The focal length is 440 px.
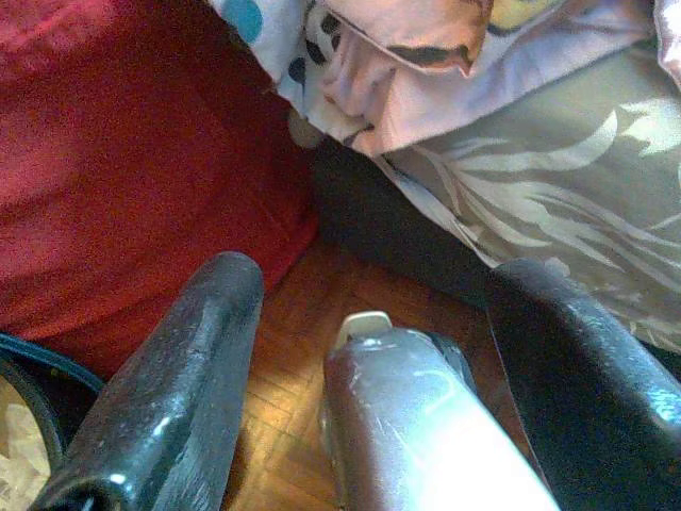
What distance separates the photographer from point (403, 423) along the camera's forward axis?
0.16 m

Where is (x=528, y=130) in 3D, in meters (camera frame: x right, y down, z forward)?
(0.123, -0.081, 0.274)

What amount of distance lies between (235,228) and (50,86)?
0.25 metres

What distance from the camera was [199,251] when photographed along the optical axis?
45.0cm

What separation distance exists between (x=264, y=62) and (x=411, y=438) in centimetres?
23.8

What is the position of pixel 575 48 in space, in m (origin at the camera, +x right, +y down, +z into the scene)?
(0.133, -0.116, 0.236)

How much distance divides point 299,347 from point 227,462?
540mm

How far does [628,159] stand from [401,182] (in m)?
0.18

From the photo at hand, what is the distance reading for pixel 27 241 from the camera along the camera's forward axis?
11.76 inches

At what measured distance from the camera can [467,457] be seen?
0.468 feet

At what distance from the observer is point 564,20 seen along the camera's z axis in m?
0.23

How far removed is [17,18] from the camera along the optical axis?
0.22 meters

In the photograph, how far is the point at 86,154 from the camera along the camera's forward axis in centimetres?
30.0

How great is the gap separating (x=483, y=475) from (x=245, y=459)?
0.50m

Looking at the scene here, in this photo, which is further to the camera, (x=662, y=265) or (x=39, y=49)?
(x=662, y=265)

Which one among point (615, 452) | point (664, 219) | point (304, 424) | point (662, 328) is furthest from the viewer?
point (304, 424)

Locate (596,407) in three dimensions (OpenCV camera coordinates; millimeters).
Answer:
(39, 23, 64)

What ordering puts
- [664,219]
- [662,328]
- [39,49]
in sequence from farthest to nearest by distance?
[662,328] > [664,219] > [39,49]

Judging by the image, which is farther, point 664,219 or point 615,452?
point 664,219

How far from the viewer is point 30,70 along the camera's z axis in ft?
0.79

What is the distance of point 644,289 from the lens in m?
0.35

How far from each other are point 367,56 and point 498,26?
83 mm

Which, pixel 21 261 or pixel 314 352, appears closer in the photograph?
pixel 21 261
